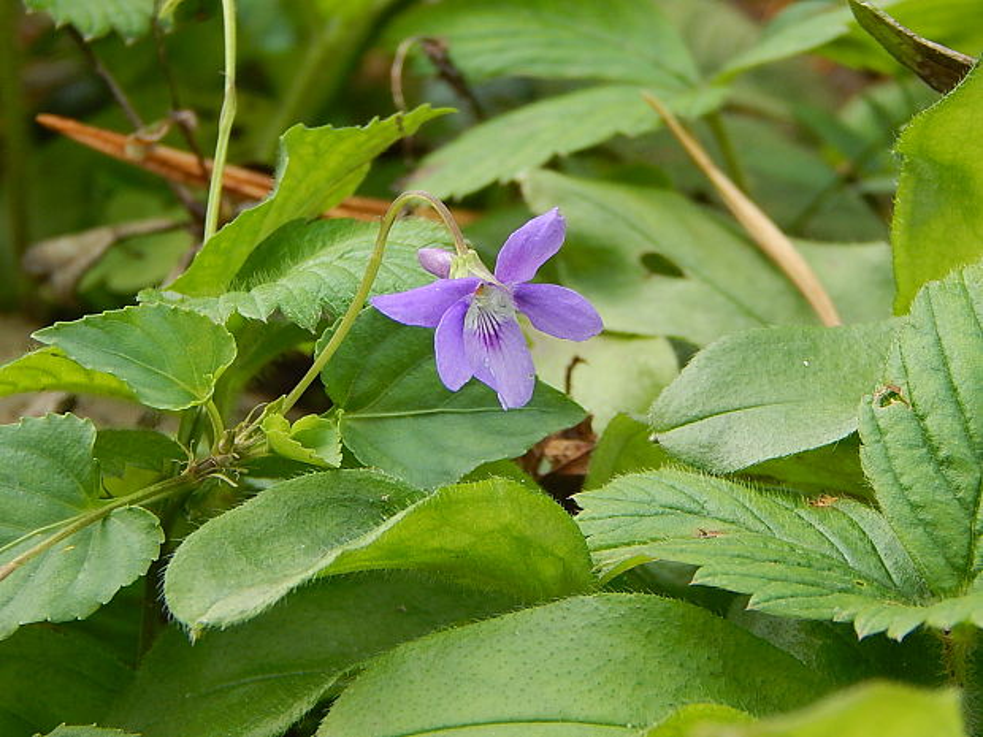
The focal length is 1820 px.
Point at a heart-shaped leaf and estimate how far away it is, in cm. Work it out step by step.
Pixel: (149, 351)
Opposite edges: (37, 332), (227, 366)
Apparent size = √((227 − 37)² + (366 − 332)²) = 193 px
Real size ≈ 1.7 cm
Distance from the camera = focal length × real size ÷ apparent size = 1820 × 1.7 ÷ 193 = 16.0 cm
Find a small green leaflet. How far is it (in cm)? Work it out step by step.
Pixel: (374, 541)
Opposite edges: (175, 557), (577, 531)
Apparent size = √((577 − 175)² + (557 − 531)²) = 403 px
Real size ≈ 3.3 cm
Distance from the camera = focal length × real size ÷ apparent size = 1820 × 3.3 ÷ 403 = 14.9 cm
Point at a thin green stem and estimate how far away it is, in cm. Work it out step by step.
Pixel: (370, 282)
Opposite edges: (260, 420), (436, 198)
Apparent size = √((436 − 260)² + (420 − 198)²) = 283 px
Real size ≈ 2.5 cm
Distance from the camera = focal length × real size ÷ apparent size = 1820 × 2.5 ÷ 283 = 16.1 cm
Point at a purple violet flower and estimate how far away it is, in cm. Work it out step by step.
Pixel: (493, 311)
Opposite edges: (397, 320), (573, 290)
Apparent size = √((573 − 397)² + (320 − 290)²) = 179 px
Real size ≈ 1.5 cm
Distance from the camera = focal length × real size ÷ apparent size = 1820 × 1.5 ÷ 179 = 15.3 cm
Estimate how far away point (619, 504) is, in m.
0.152
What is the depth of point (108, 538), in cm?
15.3
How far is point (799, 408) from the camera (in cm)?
16.1
